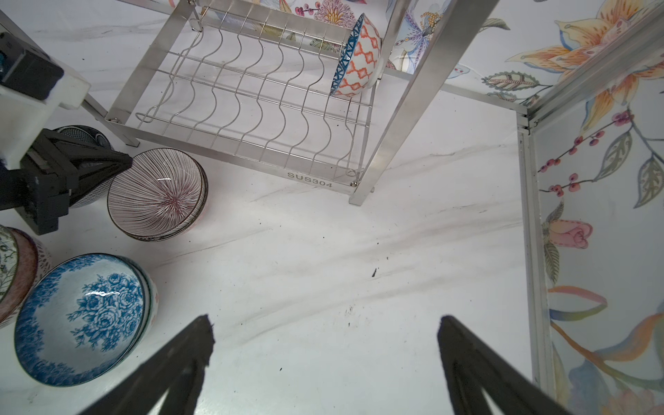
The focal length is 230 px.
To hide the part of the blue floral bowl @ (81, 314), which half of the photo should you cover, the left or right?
Left.
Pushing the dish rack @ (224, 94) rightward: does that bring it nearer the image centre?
Yes.
